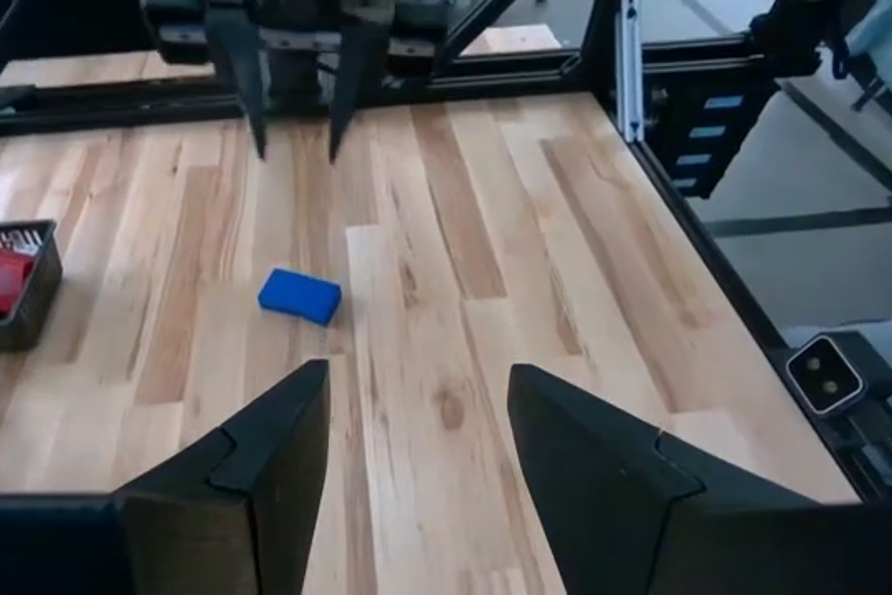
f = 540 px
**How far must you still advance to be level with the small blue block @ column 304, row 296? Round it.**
Estimated 0.32 meters.

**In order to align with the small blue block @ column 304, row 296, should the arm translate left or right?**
I'm going with left.

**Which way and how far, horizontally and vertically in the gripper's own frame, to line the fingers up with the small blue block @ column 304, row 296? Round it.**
Move the gripper 0.07 meters to the left and 0.09 meters down.

